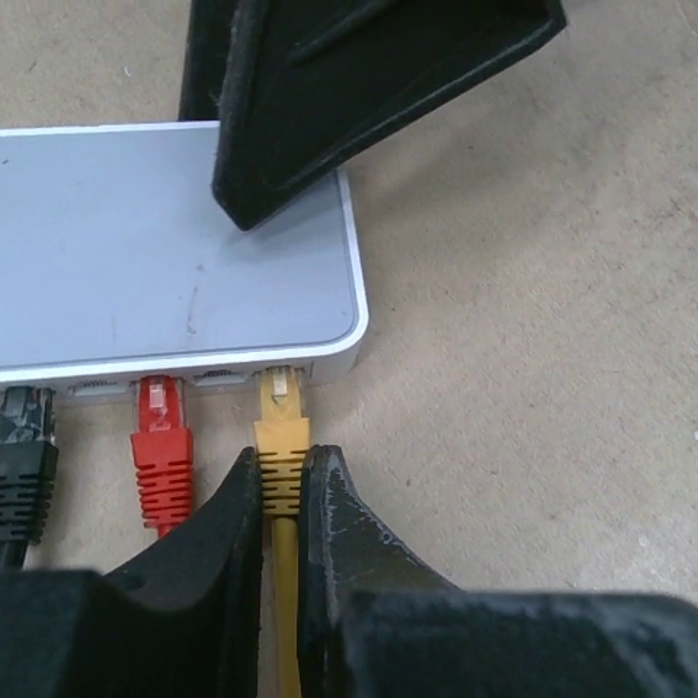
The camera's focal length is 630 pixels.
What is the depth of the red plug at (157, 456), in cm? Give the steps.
Real size ≈ 1.3 cm
Edges: (134, 459), (192, 452)
Size in pixels = √((192 − 134)² + (459 − 452)²) = 58 px
Distance = focal length × real size / size in pixels = 630 × 1.3 / 58 = 14.1 cm
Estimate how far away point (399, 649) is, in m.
0.031
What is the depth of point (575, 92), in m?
0.210
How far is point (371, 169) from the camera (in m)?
0.191
